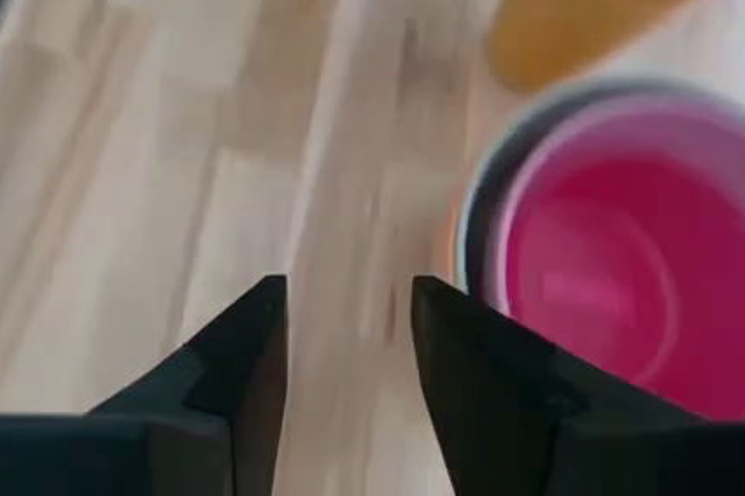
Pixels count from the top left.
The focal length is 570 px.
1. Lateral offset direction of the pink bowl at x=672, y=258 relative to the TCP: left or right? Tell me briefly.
The pink bowl? right.
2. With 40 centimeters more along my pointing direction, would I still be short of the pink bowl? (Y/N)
N.
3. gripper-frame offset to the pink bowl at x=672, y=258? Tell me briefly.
Shift 17.1 centimeters right, 6.6 centimeters down and 15.0 centimeters forward.
